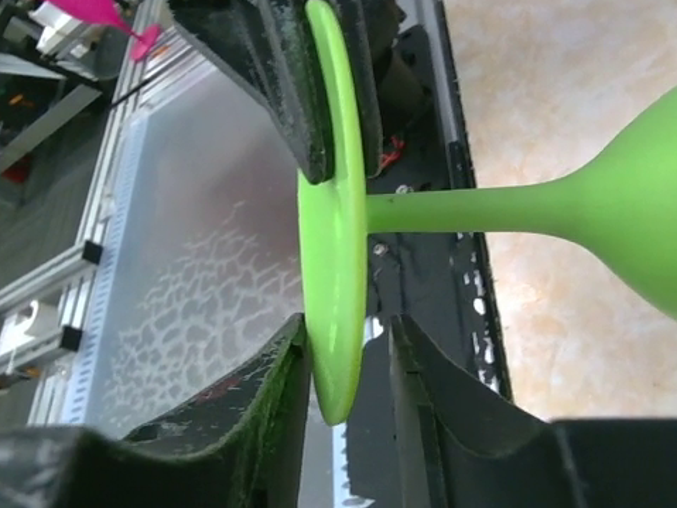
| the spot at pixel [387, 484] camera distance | 35.1 centimeters |
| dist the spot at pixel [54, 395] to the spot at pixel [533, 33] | 64.5 centimeters |
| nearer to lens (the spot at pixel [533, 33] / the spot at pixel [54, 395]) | the spot at pixel [533, 33] |
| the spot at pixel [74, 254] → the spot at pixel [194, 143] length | 21.4 centimeters |
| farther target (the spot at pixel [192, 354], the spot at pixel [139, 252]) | the spot at pixel [139, 252] |
